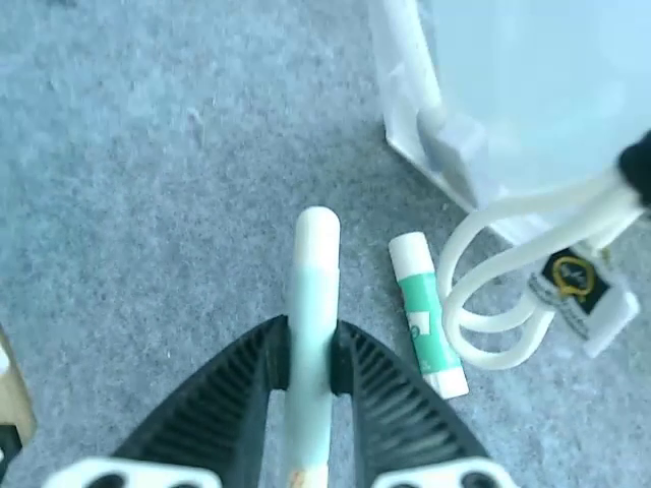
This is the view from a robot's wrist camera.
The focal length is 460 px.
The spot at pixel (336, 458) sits 21.0 cm from the camera.
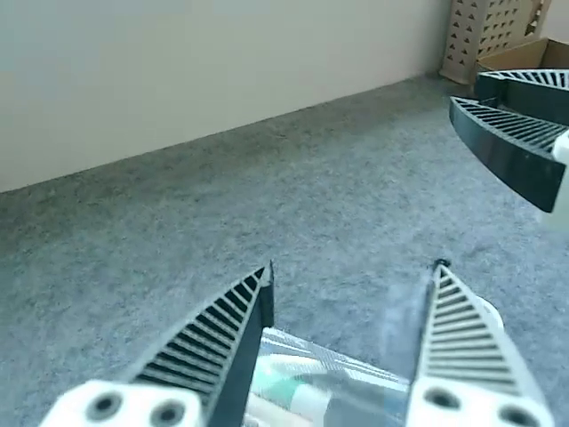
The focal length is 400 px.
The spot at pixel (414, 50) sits 64.1 cm from the camera.
